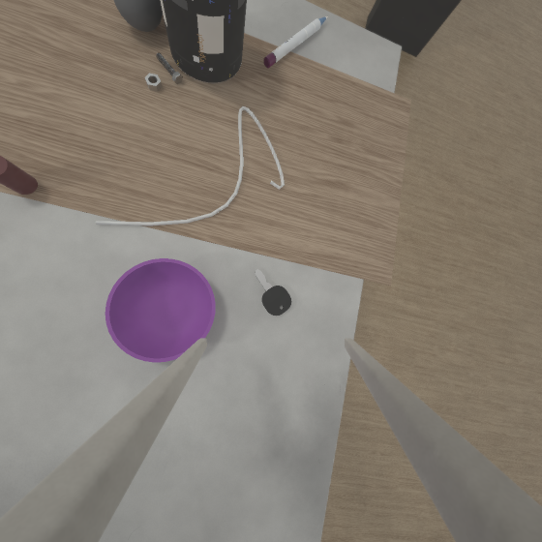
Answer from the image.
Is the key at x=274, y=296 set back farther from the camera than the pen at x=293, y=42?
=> No
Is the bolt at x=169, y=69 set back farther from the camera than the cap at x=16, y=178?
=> Yes
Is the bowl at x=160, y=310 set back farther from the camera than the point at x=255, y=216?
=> No
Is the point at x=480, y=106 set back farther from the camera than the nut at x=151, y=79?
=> Yes
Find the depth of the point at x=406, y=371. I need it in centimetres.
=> Around 100.6 centimetres
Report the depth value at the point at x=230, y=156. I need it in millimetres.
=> Around 247 millimetres
